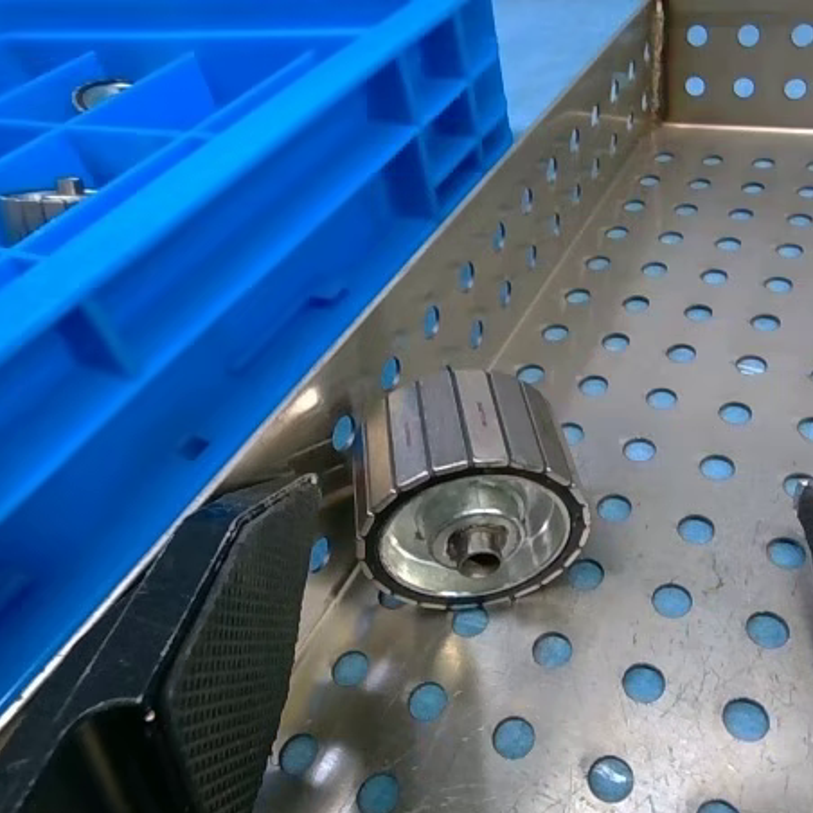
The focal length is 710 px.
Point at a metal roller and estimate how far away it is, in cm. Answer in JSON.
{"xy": [468, 499], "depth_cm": 10.2}
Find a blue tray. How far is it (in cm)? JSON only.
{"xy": [99, 358], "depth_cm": 11.0}
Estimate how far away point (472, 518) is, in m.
0.10
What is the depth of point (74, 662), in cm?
6.0
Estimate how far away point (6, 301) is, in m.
0.10
